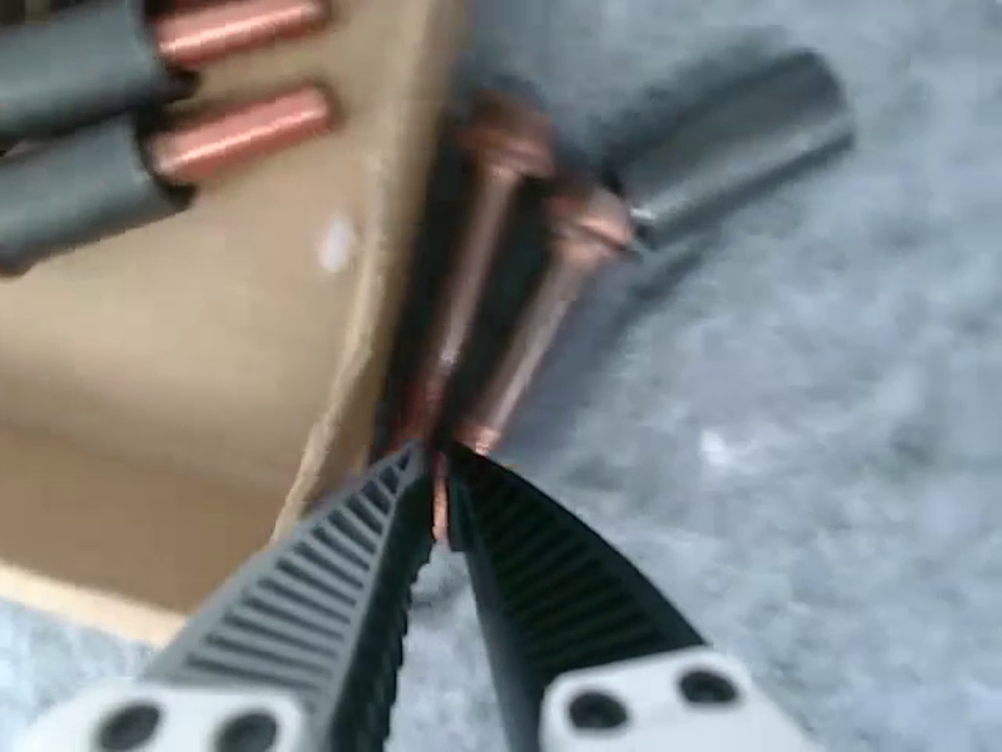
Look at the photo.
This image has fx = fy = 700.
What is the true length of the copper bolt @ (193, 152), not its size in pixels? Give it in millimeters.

34 millimeters

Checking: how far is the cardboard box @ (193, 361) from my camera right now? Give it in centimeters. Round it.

14 centimeters

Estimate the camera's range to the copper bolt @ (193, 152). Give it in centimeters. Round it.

13 centimeters

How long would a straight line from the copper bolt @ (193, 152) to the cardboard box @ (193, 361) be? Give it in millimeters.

41 millimeters

